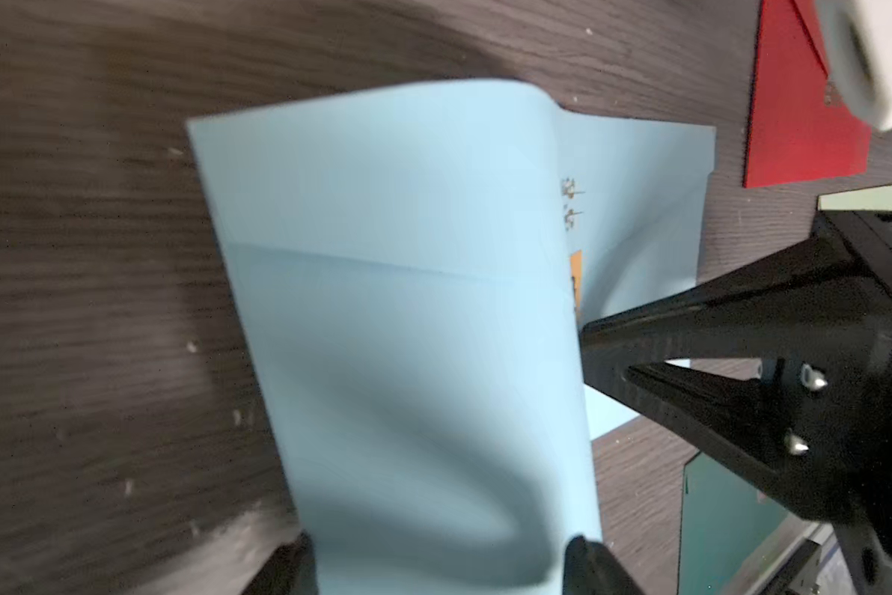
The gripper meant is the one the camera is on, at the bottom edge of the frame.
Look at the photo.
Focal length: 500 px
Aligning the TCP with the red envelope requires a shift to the right.
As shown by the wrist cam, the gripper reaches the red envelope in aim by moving up.
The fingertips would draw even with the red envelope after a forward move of 223 mm.
